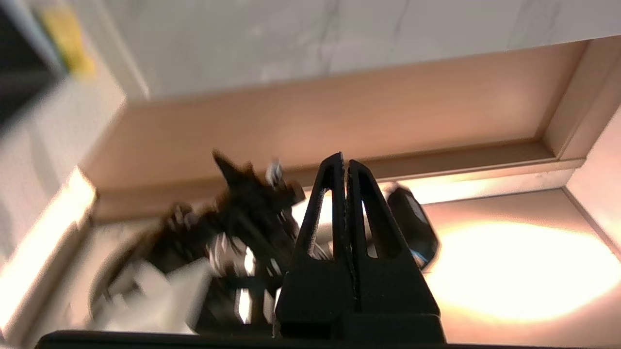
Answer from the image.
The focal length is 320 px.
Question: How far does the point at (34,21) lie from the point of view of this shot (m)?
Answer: 0.471 meters

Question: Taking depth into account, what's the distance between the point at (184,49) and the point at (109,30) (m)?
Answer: 0.128 meters

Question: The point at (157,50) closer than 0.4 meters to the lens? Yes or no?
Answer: No

